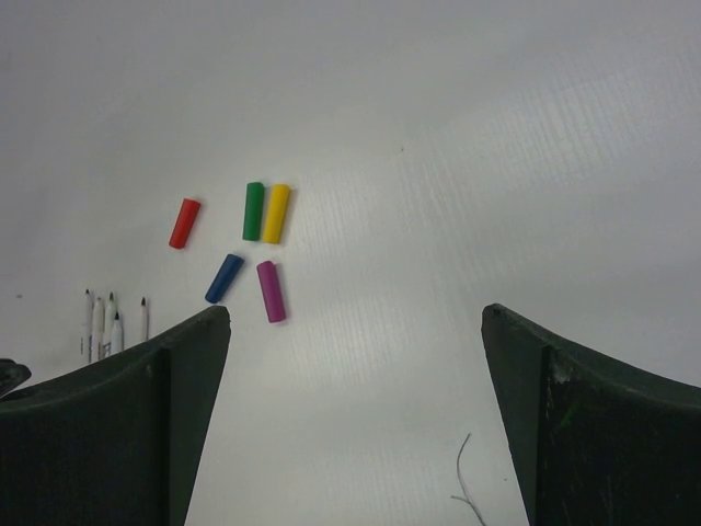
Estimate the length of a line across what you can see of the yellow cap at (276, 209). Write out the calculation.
Real span ≈ 4.1 cm
Edges: (270, 242), (282, 184)
Apparent span = √((282 - 270)² + (242 - 184)²) = 59 px
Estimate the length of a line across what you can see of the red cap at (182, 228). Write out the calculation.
Real span ≈ 4.1 cm
Edges: (176, 248), (193, 200)
Apparent span = √((193 - 176)² + (248 - 200)²) = 51 px
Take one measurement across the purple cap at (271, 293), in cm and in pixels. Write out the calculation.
Real span ≈ 4.1 cm
Edges: (265, 262), (278, 321)
Apparent span = √((278 - 265)² + (321 - 262)²) = 60 px
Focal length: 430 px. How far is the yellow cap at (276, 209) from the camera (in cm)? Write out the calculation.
Distance from the camera = focal length · real span / apparent span = 430 · 4.1 / 59 = 29.9 cm
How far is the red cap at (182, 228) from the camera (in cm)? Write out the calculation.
Distance from the camera = focal length · real span / apparent span = 430 · 4.1 / 51 = 34.6 cm
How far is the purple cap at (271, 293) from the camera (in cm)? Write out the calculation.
Distance from the camera = focal length · real span / apparent span = 430 · 4.1 / 60 = 29.4 cm
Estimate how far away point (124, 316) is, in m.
0.372
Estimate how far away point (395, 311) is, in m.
0.261
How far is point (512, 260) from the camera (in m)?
0.232
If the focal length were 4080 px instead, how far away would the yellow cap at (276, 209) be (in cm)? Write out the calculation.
Distance from the camera = focal length · real span / apparent span = 4080 · 4.1 / 59 = 283.5 cm
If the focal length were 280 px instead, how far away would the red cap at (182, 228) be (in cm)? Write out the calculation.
Distance from the camera = focal length · real span / apparent span = 280 · 4.1 / 51 = 22.5 cm
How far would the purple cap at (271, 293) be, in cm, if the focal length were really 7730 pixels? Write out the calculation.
Distance from the camera = focal length · real span / apparent span = 7730 · 4.1 / 60 = 528.2 cm
